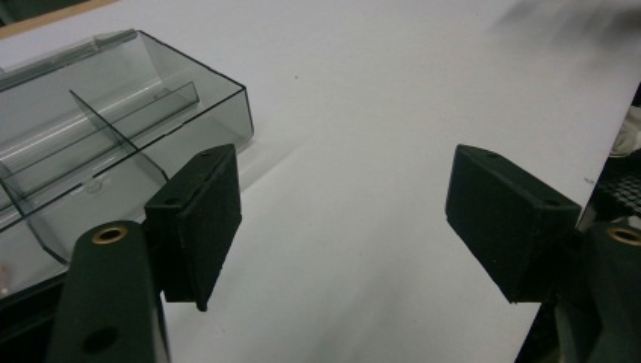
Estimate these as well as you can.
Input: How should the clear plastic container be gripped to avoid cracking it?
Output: Gently, with light, even pressure.
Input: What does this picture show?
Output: Two dark gripper fingers are open above a pale tabletop, with a clear, divided plastic container on the left.
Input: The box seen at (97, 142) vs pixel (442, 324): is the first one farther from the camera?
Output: Yes
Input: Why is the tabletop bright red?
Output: It isn't red; it's whitish.
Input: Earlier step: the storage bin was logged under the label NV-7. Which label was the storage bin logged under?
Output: The storage bin was logged under the label NV-7.
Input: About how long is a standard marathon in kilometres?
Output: A standard marathon is about 42.2 kilometres long.
